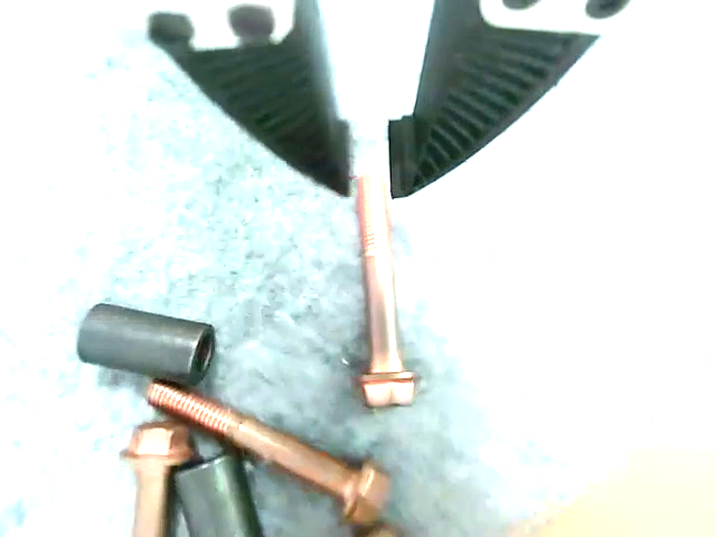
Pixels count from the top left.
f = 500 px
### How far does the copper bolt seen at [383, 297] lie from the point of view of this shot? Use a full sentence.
The distance between the lens and the copper bolt seen at [383, 297] is 154 mm.

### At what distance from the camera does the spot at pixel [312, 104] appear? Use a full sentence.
The spot at pixel [312, 104] appears at a camera distance of 96 mm.

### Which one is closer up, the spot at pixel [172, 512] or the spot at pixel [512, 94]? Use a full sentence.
Between the spot at pixel [172, 512] and the spot at pixel [512, 94], the lens is nearest to the spot at pixel [512, 94].

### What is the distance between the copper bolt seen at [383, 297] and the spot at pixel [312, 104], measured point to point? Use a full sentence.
The vector from the copper bolt seen at [383, 297] to the spot at pixel [312, 104] has a length of 73 mm.

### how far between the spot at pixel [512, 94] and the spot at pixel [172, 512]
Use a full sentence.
As the crow flies, the spot at pixel [512, 94] to the spot at pixel [172, 512] is 138 mm.

